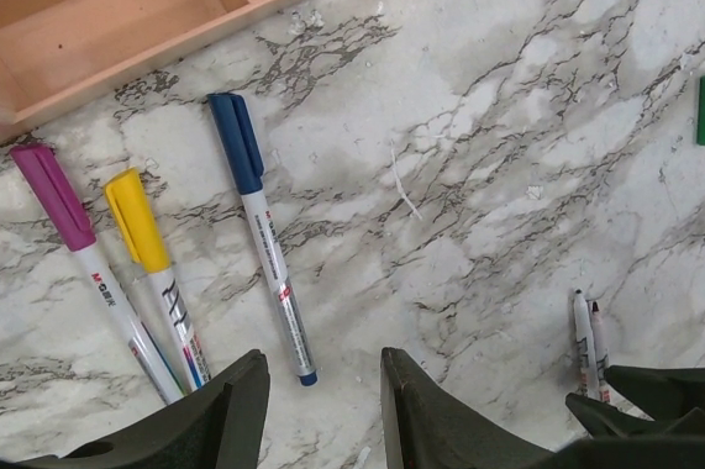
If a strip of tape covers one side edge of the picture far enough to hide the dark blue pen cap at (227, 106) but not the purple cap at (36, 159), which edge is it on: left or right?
right

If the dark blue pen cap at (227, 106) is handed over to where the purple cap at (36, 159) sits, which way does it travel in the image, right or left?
left

